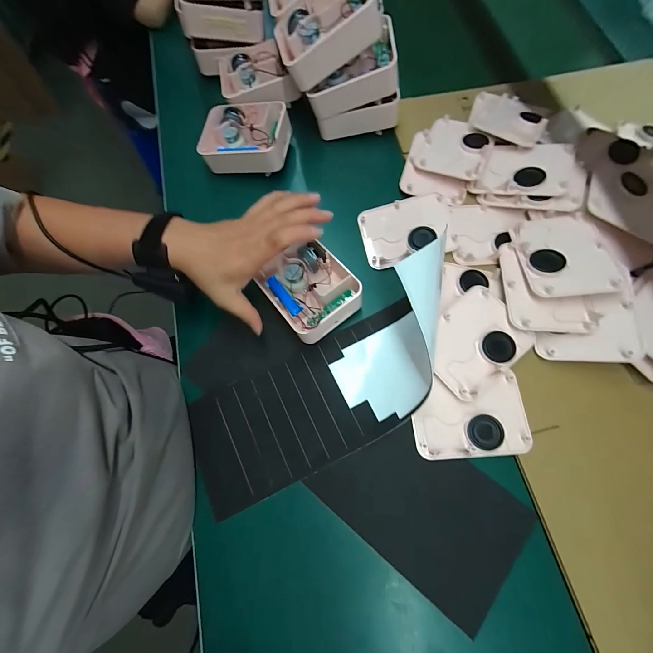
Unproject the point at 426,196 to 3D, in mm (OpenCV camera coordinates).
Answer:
(146, -189, 426)

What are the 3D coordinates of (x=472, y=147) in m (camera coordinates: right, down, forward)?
(0.216, -0.264, 0.434)

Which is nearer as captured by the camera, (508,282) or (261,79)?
(508,282)

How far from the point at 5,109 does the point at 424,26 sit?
6.045 ft

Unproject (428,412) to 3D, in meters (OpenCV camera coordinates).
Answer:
(0.124, 0.104, 0.355)

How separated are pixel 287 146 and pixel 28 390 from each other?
0.44 m

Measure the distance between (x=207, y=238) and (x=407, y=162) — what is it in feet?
1.07

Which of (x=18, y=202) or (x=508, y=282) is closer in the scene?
(x=18, y=202)

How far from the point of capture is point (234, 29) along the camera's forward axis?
0.46 metres

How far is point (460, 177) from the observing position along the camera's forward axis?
16.66 inches

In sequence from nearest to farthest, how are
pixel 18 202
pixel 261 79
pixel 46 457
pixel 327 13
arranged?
pixel 46 457 → pixel 18 202 → pixel 327 13 → pixel 261 79

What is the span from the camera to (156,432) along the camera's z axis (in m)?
0.32

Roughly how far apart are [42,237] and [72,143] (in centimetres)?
172.3

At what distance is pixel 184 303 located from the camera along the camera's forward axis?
403mm

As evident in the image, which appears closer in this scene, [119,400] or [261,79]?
[119,400]

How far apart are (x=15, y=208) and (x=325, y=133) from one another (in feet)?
1.31

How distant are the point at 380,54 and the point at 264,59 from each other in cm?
18.3

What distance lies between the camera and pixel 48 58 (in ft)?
4.12

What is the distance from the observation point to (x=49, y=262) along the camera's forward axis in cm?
32.9

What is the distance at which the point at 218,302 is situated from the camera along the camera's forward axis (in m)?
0.33

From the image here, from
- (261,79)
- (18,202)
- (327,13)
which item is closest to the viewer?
(18,202)

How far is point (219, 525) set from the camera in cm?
33.4

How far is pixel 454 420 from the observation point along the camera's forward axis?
34.8 cm
